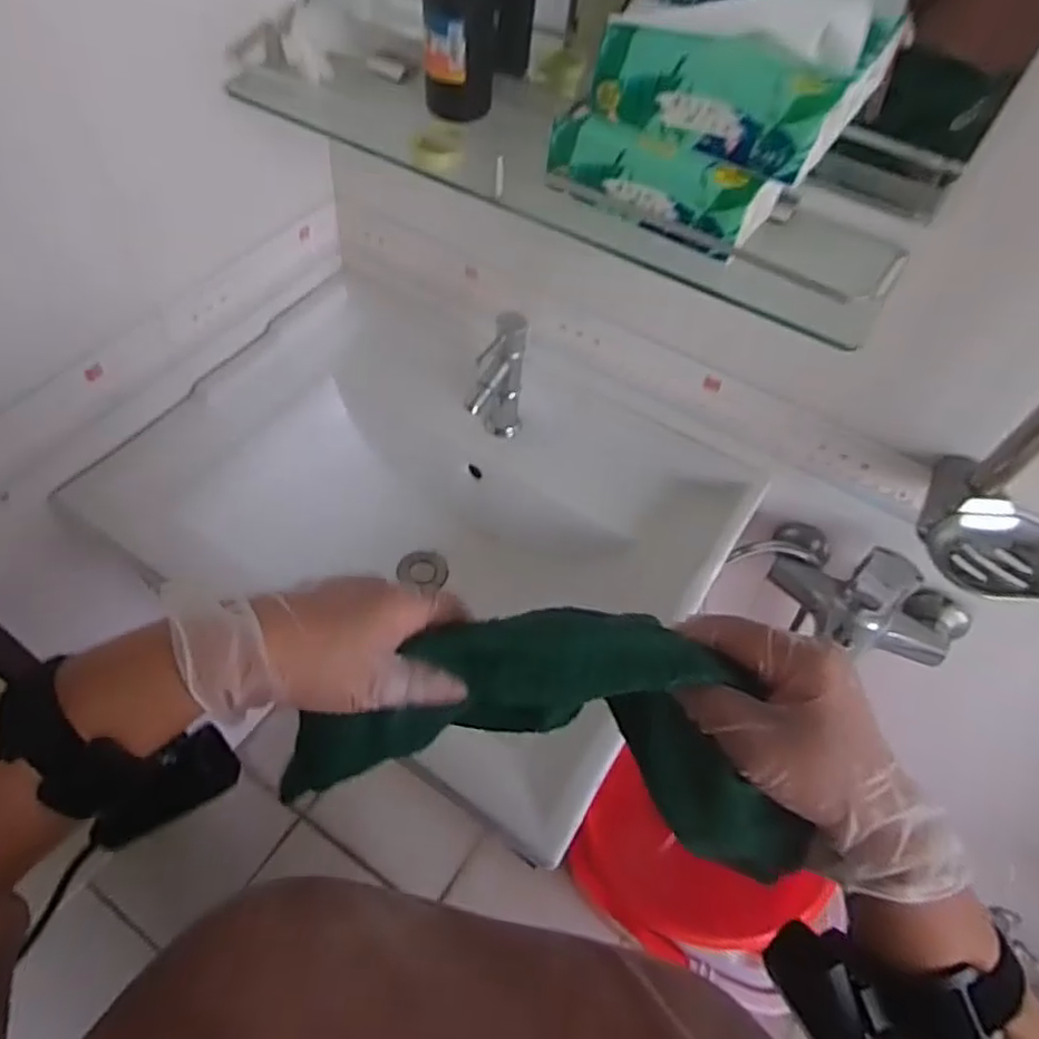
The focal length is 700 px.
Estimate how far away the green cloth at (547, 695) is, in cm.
37.0
